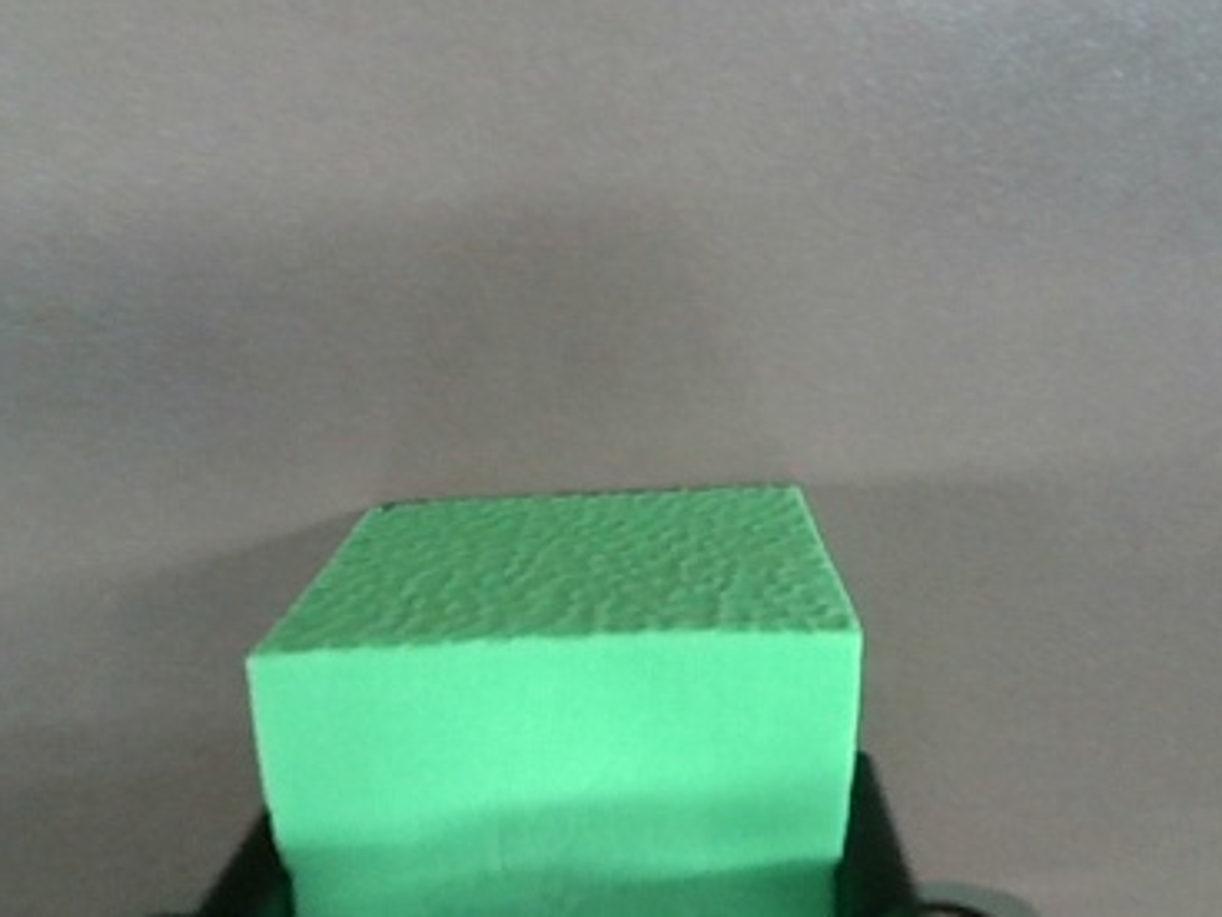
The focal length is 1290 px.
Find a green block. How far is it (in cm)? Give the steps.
Location: (559, 722)
Edge pixels: (273, 812), (845, 812)
Apparent size = 845 - 273 = 572 px
True size: about 5.7 cm
Depth = focal length * true size / apparent size = 1290 * 5.7 / 572 = 12.9 cm
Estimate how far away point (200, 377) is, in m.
0.179
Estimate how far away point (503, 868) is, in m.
0.127
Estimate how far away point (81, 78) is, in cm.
17.3
